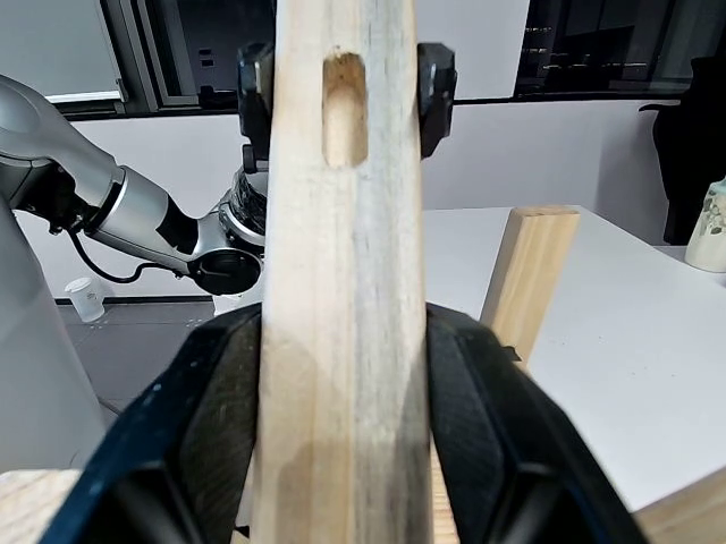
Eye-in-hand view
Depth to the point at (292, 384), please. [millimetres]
80

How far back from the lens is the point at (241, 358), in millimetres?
75

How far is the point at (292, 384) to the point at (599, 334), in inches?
19.7

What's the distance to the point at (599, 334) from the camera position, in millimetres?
450

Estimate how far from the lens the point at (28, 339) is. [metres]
0.240

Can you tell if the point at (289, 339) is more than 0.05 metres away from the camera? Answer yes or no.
yes

